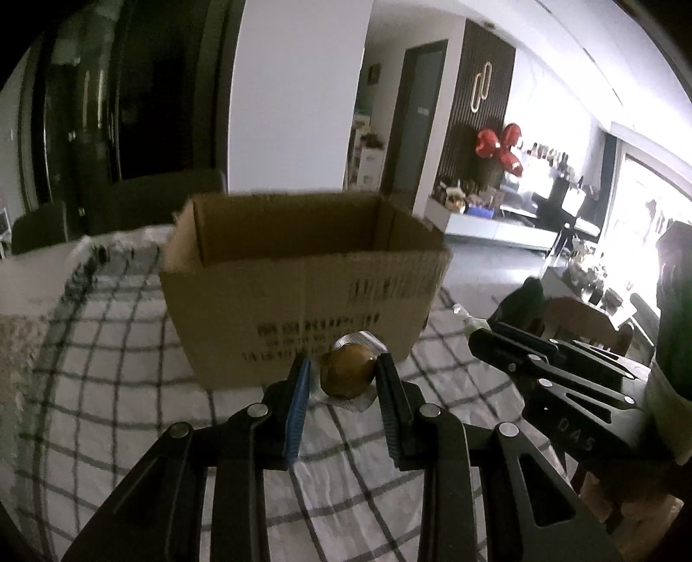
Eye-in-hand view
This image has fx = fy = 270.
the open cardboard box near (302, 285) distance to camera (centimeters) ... 18.4
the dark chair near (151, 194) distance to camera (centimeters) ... 51.6
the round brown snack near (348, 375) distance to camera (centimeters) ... 11.9
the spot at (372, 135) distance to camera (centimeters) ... 325.4
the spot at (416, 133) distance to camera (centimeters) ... 258.9
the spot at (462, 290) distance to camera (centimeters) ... 184.9
